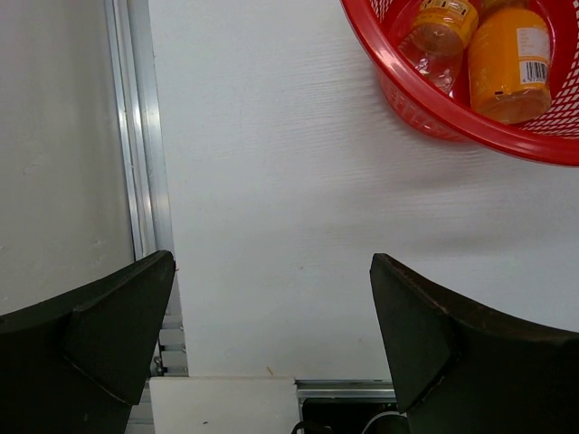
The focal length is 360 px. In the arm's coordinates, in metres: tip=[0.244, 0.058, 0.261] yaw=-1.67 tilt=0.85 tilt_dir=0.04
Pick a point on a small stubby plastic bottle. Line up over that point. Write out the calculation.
Small stubby plastic bottle: at (445, 24)
Going straight down, the gripper lands at: (314, 225)
Offset right in the picture ≈ 0.118 m
Offset up in the picture ≈ 0.180 m
Picture right, in the arm's axes = (cos(yaw), sin(yaw)) = (cos(-1.67), sin(-1.67)) = (-0.099, -0.995)
Picture up, in the arm's axes = (-sin(yaw), cos(yaw)) = (0.995, -0.099)
Move = offset right * picture right + offset up * picture up = 0.118 * (-0.099, -0.995) + 0.180 * (0.995, -0.099) = (0.167, -0.135) m
Goal = tip + move = (0.244, 0.058) + (0.167, -0.135) = (0.411, -0.077) m
Distance to move = sqrt(0.167^2 + (-0.135)^2) = 0.215 m
Already lined up (within 0.02 m)? 0.215 >= 0.02, so no
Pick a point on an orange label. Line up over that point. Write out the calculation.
Orange label: at (509, 51)
Going straight down, the gripper lands at: (314, 225)
Offset right in the picture ≈ 0.166 m
Offset up in the picture ≈ 0.150 m
Picture right, in the arm's axes = (cos(yaw), sin(yaw)) = (cos(-1.67), sin(-1.67)) = (-0.099, -0.995)
Picture up, in the arm's axes = (-sin(yaw), cos(yaw)) = (0.995, -0.099)
Move = offset right * picture right + offset up * picture up = 0.166 * (-0.099, -0.995) + 0.150 * (0.995, -0.099) = (0.133, -0.180) m
Goal = tip + move = (0.244, 0.058) + (0.133, -0.180) = (0.377, -0.122) m
Distance to move = sqrt(0.133^2 + (-0.180)^2) = 0.224 m
Already lined up (within 0.02 m)? 0.224 >= 0.02, so no
